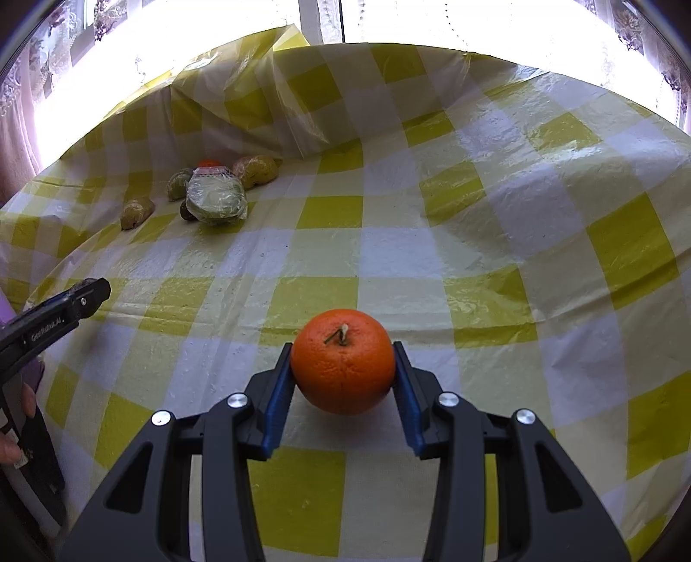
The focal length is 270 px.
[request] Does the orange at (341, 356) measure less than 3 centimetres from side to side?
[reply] No
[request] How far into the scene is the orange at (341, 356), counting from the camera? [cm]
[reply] 9.2
